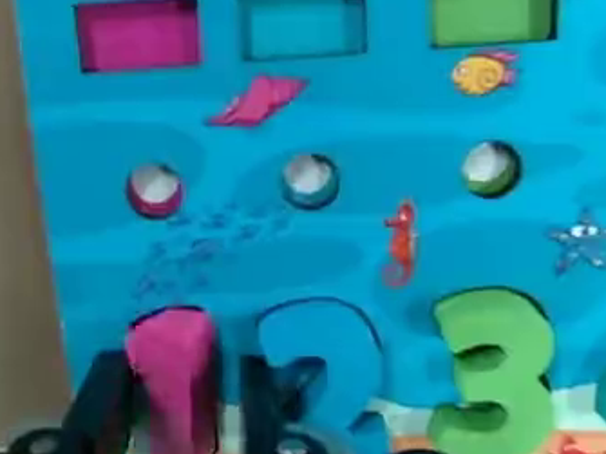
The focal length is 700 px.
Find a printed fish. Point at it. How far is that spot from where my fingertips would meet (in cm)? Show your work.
Where the fingertips would meet: pixel (188, 389), depth ~ 15.6 cm
Printed fish: pixel (482, 71), depth ~ 14.6 cm
Ahead = object depth - fingertip depth = 14.6 - 15.6 = -1.0 cm
Right of the fingertips ~ 6.2 cm
Down from the fingertips ~ -7.0 cm
Straight-line distance = sqrt(ahead**2 + right**2 + down**2) = sqrt((-1.0)**2 + 6.2**2 + (-7.0)**2) = 9.4 cm
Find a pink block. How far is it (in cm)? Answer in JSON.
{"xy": [172, 342], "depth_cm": 14.4}
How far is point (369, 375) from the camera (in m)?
0.162
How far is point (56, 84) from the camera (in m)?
0.147
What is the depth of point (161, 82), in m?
0.147
